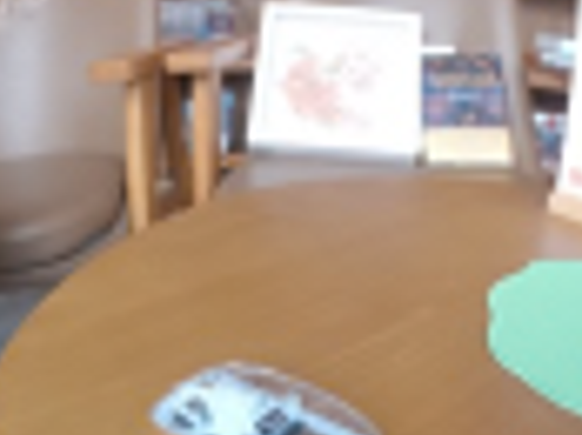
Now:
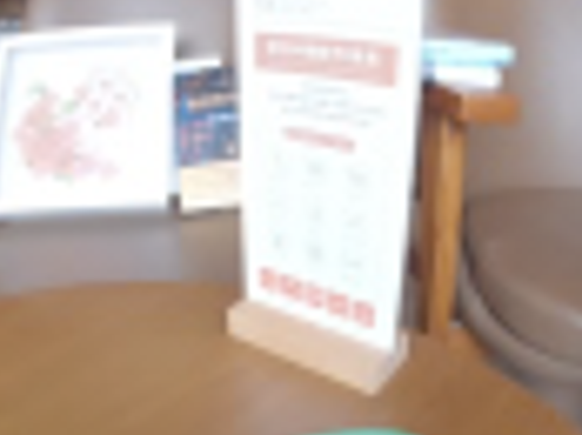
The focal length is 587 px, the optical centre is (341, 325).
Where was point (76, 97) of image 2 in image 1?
[336, 61]
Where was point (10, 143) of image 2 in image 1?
[277, 90]
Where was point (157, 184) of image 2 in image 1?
[406, 139]
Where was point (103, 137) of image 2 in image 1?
[360, 96]
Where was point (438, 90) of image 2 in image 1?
out of view
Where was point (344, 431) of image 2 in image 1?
out of view
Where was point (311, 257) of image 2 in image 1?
out of view
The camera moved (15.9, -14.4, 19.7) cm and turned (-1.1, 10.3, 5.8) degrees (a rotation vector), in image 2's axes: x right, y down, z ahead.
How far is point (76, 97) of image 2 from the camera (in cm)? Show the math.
Same point in image 1: (336, 61)
Lens distortion: too large to triangulate
Depth ≈ 74.8 cm
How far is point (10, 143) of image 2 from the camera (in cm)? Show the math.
Same point in image 1: (277, 90)
Lens distortion: too large to triangulate
Depth ≈ 73.1 cm
